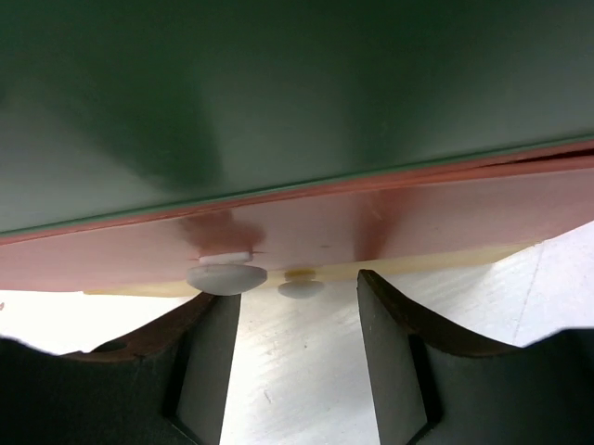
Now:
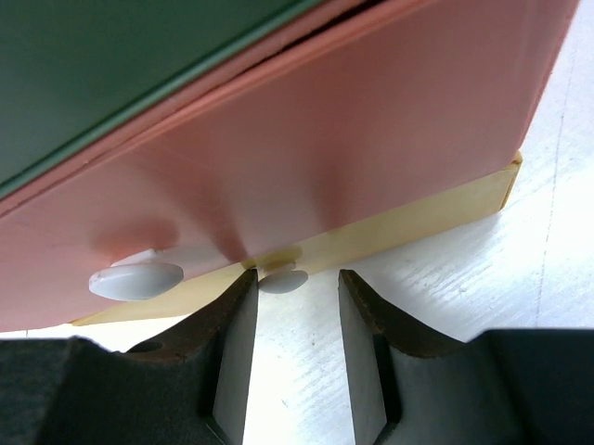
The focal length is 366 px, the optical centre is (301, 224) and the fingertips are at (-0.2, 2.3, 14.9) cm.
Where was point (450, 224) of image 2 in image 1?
[452, 263]
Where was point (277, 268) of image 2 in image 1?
[299, 276]
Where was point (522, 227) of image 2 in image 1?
[509, 278]
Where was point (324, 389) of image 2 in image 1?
[309, 390]
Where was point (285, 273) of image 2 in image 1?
[304, 282]
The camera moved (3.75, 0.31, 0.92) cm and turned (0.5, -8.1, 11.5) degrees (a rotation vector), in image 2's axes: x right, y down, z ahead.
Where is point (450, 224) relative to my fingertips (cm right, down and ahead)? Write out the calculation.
In image 1: (452, 263)
Lens distortion: small
With the camera's turn undone = (452, 263) rotated by (-0.5, 8.1, -11.5) degrees = (522, 231)
Disparity in x = 522 - 450 = 72 px
Pixels from centre = 522 - 301 = 221 px
Depth = (focal length * move right - pixels from centre * move ahead) / disparity = (366 * 3.75 - 221 * 0.92) / 72 = (1372.5 - 203.32) / 72 = 1169.18 / 72 = 16.2 cm
Right of the camera = (x - centre x) * depth / focal length = (450 - 301) * 16.2 / 366 = 6.6 cm
Down from the camera = (y - centre y) * depth / focal length = (224 - 224) * 16.2 / 366 = 0.0 cm
Offset = (right, down, depth) - fingertips = (6.6, 0.0, 16.2) - (-0.2, 2.3, 14.9) = (6.8, -2.3, 1.3) cm
If I closed now, would that point be between the fingertips? no
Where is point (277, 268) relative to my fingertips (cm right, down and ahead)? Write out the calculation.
In image 1: (299, 276)
Lens distortion: small
With the camera's turn undone = (299, 276) rotated by (-0.5, 8.1, -11.5) degrees = (362, 274)
Disparity in x = 362 - 277 = 85 px
Pixels from centre = 362 - 301 = 61 px
Depth = (focal length * move right - pixels from centre * move ahead) / disparity = (366 * 3.75 - 61 * 0.92) / 85 = (1372.5 - 56.12) / 85 = 1316.38 / 85 = 15.5 cm
Right of the camera = (x - centre x) * depth / focal length = (277 - 301) * 15.5 / 366 = -1.0 cm
Down from the camera = (y - centre y) * depth / focal length = (268 - 224) * 15.5 / 366 = 1.9 cm
Offset = (right, down, depth) - fingertips = (-1.0, 1.9, 15.5) - (-0.2, 2.3, 14.9) = (-0.8, -0.4, 0.6) cm
If I closed now, would that point be between the fingertips? maybe
